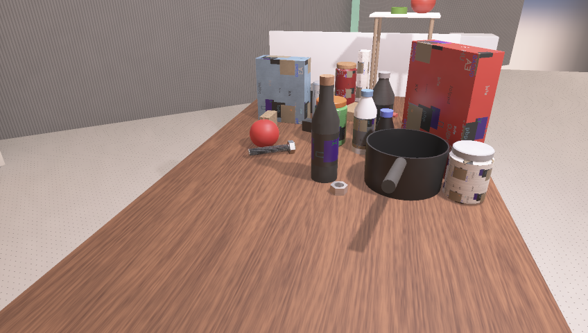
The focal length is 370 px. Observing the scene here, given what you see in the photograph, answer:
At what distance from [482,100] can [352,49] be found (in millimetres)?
866

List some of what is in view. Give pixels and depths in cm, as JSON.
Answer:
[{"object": "jar", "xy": [468, 172], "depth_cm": 71.0}, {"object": "box", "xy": [283, 87], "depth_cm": 115.2}, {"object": "bottle", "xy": [363, 121], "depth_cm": 93.0}]

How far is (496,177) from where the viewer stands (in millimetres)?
2178

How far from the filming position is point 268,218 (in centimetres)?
70.2

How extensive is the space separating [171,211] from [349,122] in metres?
0.670

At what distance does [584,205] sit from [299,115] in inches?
65.38

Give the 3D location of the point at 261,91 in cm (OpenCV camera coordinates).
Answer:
(-10.2, -23.9, 118.3)

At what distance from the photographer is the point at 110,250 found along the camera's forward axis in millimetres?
622

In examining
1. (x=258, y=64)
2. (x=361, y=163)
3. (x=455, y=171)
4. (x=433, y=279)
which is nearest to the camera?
(x=433, y=279)

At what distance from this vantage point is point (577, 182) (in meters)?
2.118

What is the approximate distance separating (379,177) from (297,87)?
0.483 m

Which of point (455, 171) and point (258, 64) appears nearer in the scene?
point (455, 171)

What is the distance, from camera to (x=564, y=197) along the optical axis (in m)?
1.966

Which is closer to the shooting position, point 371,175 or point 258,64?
point 371,175

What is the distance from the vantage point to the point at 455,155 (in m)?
0.726

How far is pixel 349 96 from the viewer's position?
1.324m

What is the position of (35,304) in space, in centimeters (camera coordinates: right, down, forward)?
(-35.8, 19.0, 51.6)

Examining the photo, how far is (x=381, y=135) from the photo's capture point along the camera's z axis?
0.863m
